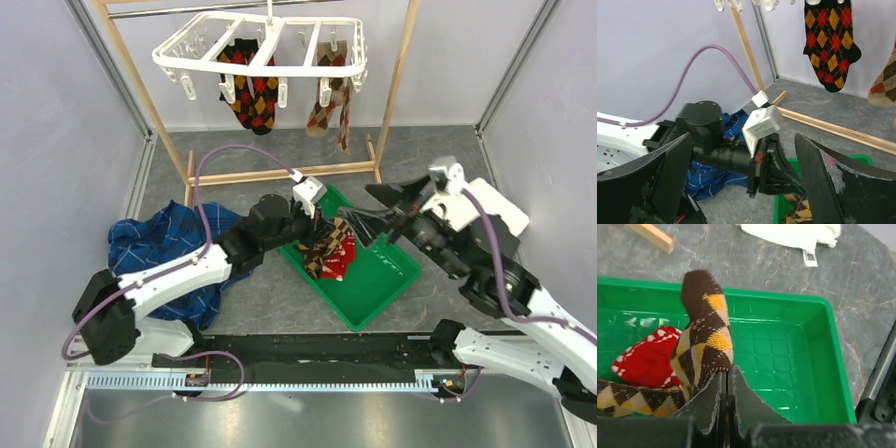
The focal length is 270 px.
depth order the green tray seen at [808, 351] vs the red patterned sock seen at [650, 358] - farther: The green tray
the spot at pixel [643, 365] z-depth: 11.2 inches
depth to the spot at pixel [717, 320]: 6.1 inches
